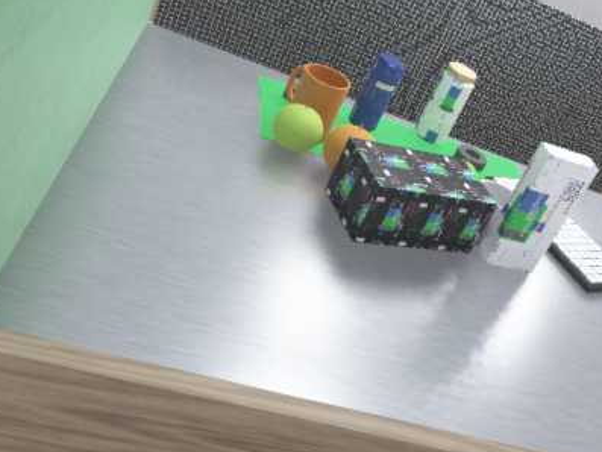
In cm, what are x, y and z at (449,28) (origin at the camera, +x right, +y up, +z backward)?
(33.7, 45.8, -168.7)

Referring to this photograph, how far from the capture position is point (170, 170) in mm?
1002

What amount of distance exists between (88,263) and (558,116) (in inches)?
52.79

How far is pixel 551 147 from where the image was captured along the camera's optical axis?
40.04 inches

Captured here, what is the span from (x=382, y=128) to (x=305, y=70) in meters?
0.248

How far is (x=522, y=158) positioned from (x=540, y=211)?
86.3 centimetres

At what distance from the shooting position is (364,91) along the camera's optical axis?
128.4 centimetres

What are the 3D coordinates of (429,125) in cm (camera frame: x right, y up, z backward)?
(23.3, 18.5, -136.2)

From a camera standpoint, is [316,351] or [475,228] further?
[475,228]

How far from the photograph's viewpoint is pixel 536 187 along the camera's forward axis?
1.026 metres

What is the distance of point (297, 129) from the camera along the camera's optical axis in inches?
43.75

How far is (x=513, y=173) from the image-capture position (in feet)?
4.659

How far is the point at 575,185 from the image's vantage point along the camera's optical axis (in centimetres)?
103.4

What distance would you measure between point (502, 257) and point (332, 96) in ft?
1.173

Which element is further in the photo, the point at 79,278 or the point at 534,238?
the point at 534,238

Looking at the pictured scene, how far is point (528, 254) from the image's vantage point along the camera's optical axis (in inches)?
43.38
